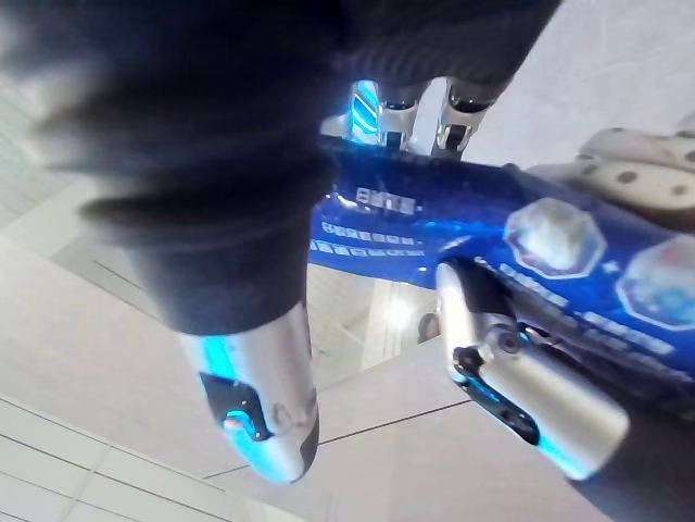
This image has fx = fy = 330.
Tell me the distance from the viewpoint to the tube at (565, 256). 10.2 cm
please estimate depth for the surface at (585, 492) 9.6 cm
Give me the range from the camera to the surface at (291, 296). 7.3 cm
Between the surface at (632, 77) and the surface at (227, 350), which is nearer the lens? the surface at (227, 350)
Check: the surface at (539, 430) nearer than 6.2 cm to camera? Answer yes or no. no
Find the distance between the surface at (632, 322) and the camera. 10.4 cm
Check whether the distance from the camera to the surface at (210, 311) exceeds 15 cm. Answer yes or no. no
